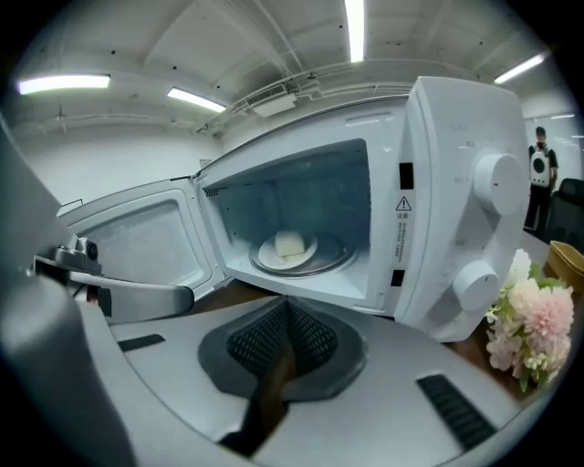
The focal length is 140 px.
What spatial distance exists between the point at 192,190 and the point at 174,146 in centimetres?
413.7

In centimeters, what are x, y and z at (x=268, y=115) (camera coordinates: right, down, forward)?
(-58.5, -299.7, 295.4)

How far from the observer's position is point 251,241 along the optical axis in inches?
14.78

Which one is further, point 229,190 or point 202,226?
point 229,190

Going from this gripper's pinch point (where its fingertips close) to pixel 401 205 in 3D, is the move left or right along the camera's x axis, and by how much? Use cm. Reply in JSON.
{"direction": "right", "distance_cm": 10.6}

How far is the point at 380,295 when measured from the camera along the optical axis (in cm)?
14.1

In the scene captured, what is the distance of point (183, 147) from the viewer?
2742 millimetres

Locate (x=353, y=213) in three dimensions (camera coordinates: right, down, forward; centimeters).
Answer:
(18.0, -4.8, 37.6)

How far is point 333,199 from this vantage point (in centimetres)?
39.8

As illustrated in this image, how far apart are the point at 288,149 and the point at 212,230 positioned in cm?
22.8

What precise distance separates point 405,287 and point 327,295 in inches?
3.98

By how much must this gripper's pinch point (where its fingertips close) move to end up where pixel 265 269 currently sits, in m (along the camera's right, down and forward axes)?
(-0.041, 0.021, 0.146)

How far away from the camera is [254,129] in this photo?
10.804ft

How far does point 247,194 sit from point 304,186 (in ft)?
0.582

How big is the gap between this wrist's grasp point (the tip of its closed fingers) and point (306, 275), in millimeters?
121

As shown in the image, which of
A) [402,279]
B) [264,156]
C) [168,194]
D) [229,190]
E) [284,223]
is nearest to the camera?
[402,279]

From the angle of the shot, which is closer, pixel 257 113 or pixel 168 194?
pixel 168 194

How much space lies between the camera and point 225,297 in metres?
0.260

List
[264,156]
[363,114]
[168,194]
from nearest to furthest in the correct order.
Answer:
1. [363,114]
2. [264,156]
3. [168,194]

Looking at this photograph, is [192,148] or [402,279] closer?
[402,279]

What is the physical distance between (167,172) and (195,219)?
12.559ft

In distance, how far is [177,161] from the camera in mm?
2662

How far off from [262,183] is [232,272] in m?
0.270

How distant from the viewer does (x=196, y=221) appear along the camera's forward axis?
0.797ft

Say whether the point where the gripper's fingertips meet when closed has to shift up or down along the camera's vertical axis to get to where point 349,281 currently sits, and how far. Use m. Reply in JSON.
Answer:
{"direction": "down", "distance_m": 0.024}

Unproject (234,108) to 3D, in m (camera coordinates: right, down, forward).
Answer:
(-1.397, -2.973, 2.579)

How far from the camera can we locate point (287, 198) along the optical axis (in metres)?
0.464
